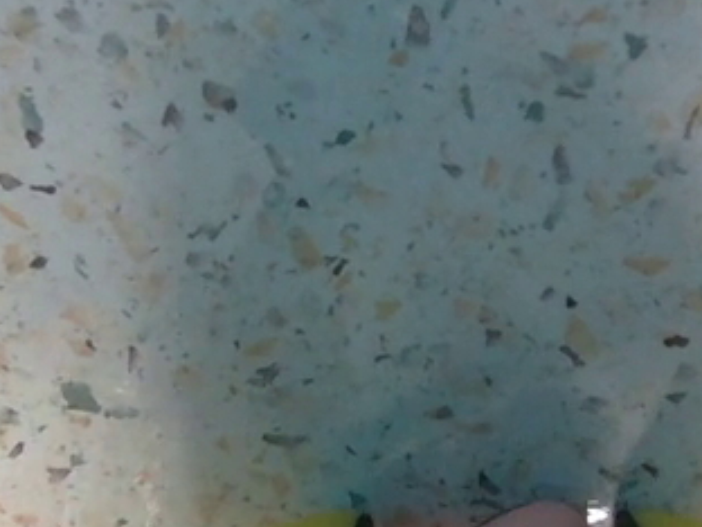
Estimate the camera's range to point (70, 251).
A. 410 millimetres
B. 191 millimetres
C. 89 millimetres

C. 89 millimetres

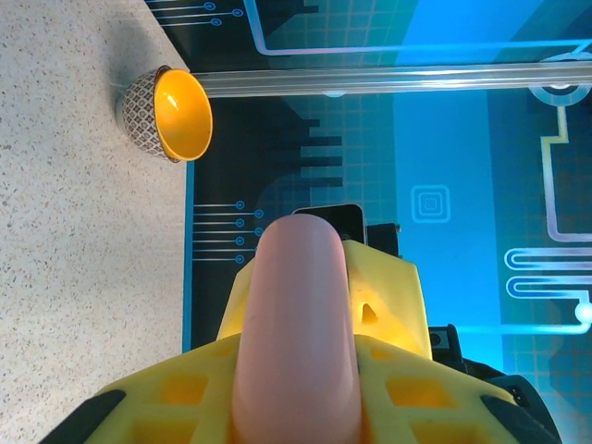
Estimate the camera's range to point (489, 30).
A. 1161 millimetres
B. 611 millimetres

B. 611 millimetres

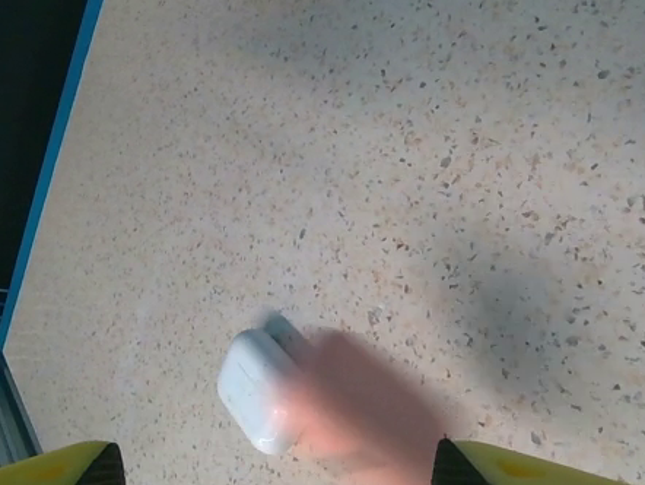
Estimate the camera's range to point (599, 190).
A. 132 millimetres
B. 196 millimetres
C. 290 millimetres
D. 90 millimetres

B. 196 millimetres

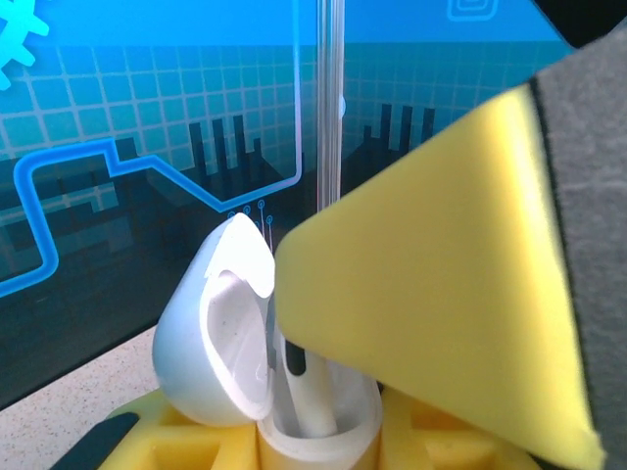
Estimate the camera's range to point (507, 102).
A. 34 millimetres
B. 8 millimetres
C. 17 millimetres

A. 34 millimetres

